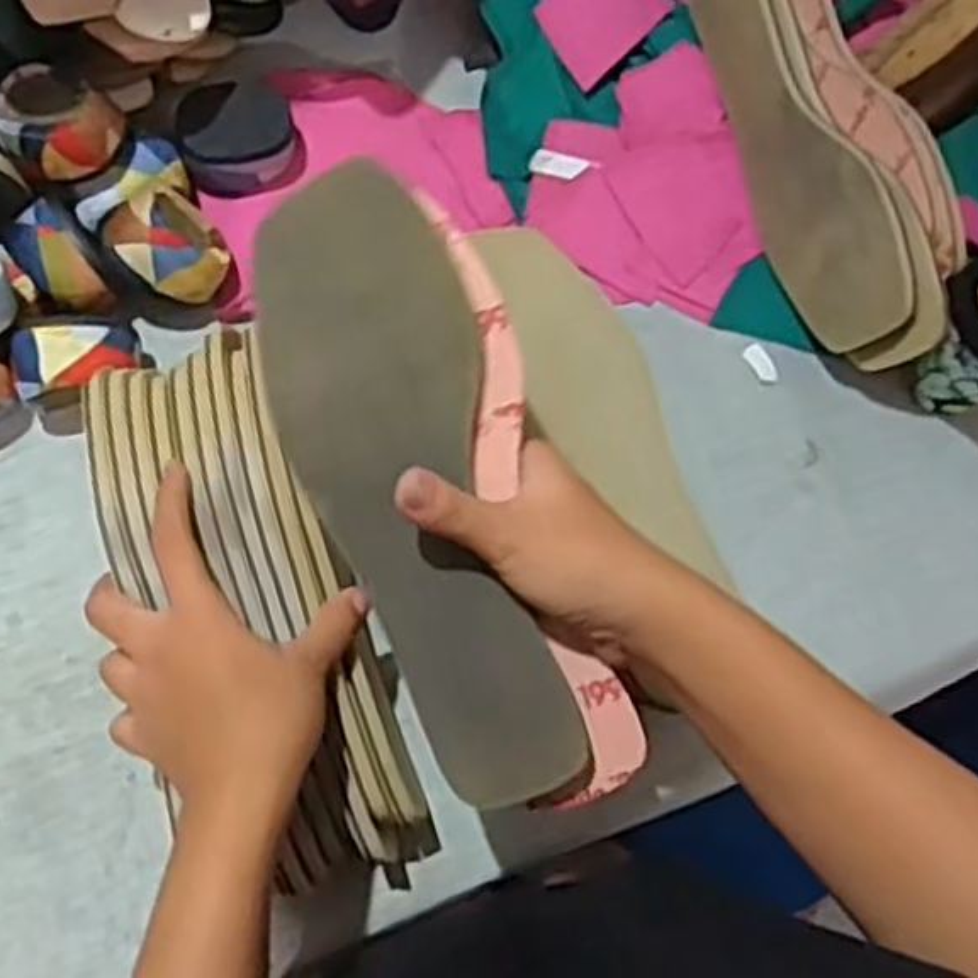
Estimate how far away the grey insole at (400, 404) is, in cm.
44.1
